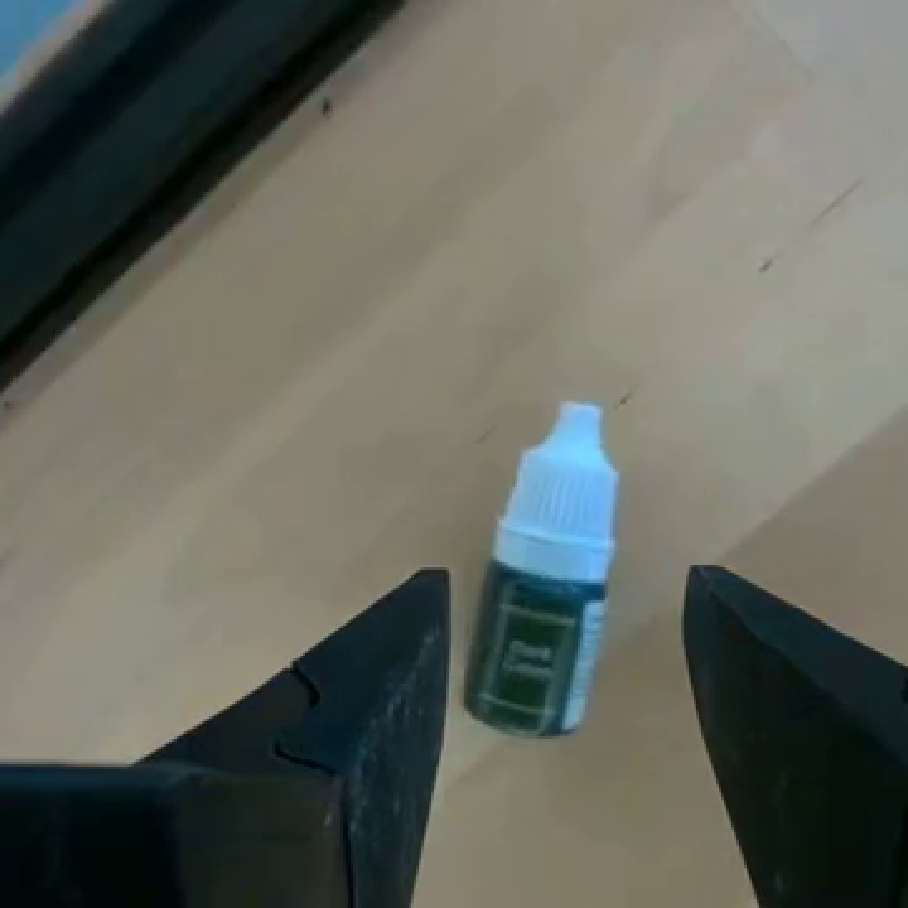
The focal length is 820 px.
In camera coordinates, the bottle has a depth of 12 cm.
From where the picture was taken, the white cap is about 12 cm away.
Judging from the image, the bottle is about 5 cm long.
